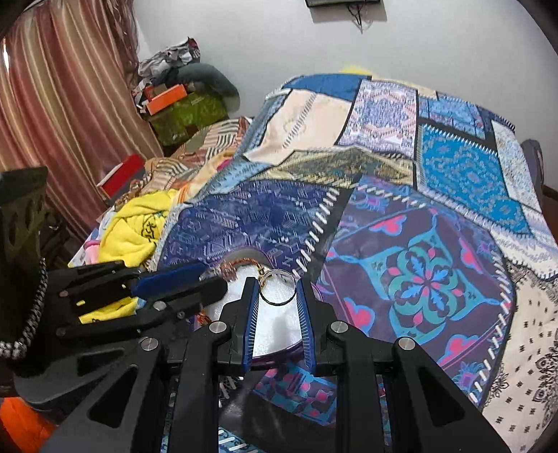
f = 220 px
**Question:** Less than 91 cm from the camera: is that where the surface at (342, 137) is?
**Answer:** Yes

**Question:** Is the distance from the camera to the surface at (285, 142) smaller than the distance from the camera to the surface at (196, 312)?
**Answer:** No

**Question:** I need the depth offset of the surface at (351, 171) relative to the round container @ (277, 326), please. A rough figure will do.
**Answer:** 12 cm

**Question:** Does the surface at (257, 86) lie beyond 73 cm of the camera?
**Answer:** Yes

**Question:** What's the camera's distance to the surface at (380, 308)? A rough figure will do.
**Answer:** 15 cm

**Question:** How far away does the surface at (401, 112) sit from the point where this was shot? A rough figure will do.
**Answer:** 44 cm

